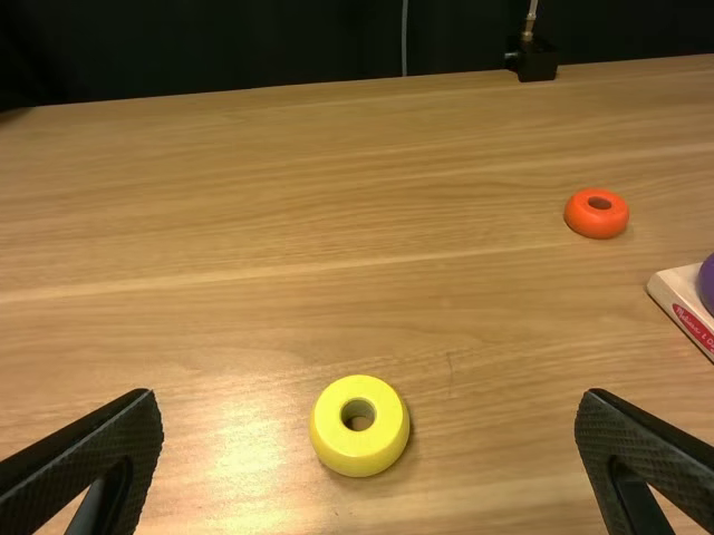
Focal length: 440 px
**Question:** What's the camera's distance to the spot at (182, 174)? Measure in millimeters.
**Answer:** 415

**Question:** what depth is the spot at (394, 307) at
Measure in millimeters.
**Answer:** 281

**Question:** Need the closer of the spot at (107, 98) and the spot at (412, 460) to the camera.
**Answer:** spot at (412, 460)

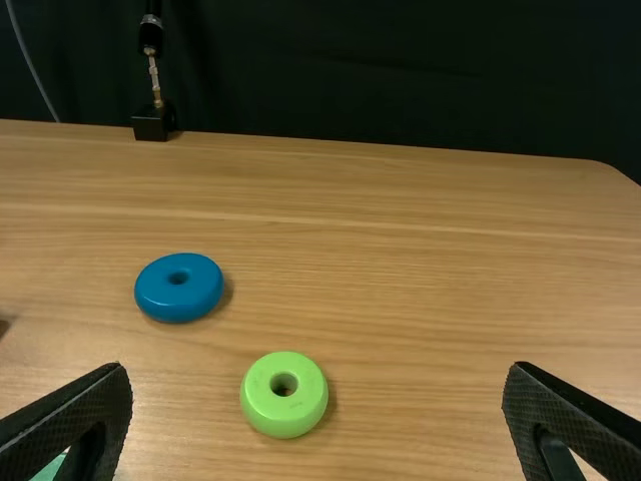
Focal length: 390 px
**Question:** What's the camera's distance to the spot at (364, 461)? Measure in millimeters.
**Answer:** 221

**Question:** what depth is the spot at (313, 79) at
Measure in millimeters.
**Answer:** 660

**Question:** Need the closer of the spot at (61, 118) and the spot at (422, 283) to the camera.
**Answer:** spot at (422, 283)

